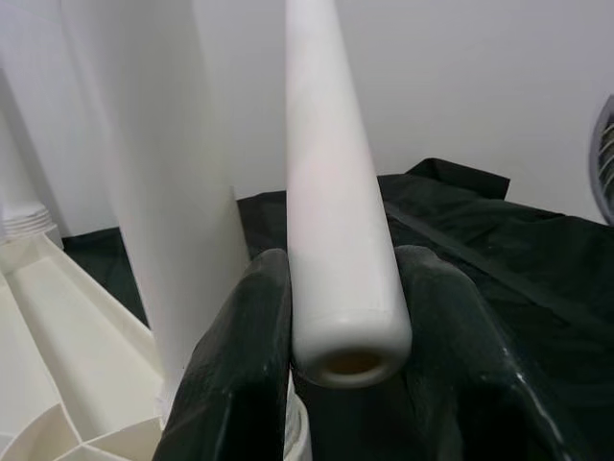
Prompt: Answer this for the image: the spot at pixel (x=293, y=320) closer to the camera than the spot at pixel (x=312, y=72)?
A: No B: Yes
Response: B: Yes

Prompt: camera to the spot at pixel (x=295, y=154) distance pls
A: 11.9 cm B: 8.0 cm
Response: A: 11.9 cm

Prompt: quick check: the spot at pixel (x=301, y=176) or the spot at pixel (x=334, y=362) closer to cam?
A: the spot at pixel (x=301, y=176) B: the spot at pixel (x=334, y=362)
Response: B: the spot at pixel (x=334, y=362)

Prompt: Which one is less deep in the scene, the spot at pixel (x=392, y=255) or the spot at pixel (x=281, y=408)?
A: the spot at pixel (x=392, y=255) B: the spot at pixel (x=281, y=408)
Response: B: the spot at pixel (x=281, y=408)

